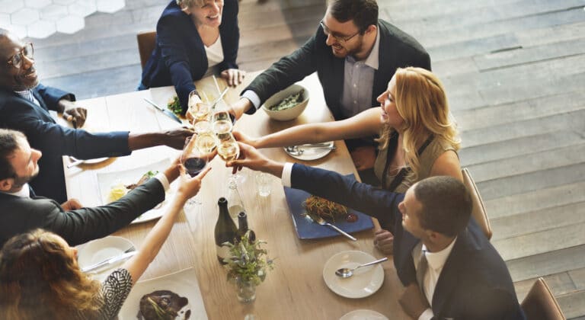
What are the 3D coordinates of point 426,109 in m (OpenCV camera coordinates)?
(0.51, -0.19, 2.16)

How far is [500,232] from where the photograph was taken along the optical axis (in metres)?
3.30

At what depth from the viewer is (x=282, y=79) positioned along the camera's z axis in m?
2.72

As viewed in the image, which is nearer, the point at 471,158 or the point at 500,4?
the point at 471,158

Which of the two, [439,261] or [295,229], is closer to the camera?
[439,261]

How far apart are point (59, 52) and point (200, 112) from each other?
2551 mm

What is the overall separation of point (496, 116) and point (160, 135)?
2.50m

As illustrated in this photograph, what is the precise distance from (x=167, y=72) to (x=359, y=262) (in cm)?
152

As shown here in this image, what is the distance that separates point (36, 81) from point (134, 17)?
7.80 ft

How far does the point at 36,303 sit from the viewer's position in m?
1.63

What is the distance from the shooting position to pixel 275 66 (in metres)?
2.74

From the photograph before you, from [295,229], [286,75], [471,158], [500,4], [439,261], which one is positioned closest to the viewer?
[439,261]

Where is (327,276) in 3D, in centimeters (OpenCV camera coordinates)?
(13, 42, 204)

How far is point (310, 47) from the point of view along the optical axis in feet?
9.18

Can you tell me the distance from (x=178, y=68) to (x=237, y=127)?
46cm

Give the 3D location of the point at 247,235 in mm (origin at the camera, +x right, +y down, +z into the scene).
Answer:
(-160, 265, 1999)

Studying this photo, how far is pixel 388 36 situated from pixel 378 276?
1.15 m

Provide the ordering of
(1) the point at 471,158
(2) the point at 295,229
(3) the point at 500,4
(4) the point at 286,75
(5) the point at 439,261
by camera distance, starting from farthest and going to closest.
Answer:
(3) the point at 500,4
(1) the point at 471,158
(4) the point at 286,75
(2) the point at 295,229
(5) the point at 439,261

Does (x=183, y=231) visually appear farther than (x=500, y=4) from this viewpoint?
No

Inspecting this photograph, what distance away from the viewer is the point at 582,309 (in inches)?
116

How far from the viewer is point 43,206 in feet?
6.70

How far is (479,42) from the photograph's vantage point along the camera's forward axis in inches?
177

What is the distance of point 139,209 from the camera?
6.96ft
